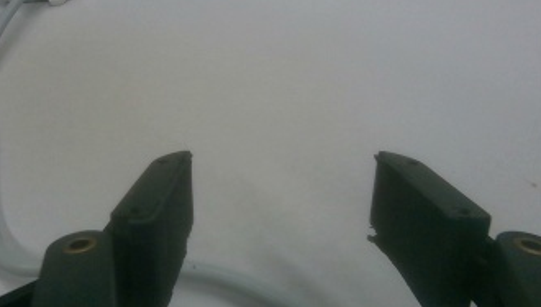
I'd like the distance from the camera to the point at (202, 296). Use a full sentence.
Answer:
The z-distance from the camera to the point at (202, 296) is 0.143 metres.
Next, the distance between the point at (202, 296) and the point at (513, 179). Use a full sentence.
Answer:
The real-world distance between the point at (202, 296) and the point at (513, 179) is approximately 0.155 metres.
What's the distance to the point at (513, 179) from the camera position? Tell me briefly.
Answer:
The point at (513, 179) sits 0.177 metres from the camera.
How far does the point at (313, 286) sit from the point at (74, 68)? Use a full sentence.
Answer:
The actual distance between the point at (74, 68) and the point at (313, 286) is close to 0.213 metres.
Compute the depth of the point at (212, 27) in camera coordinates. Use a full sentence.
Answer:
The range from the camera to the point at (212, 27) is 0.268 metres.
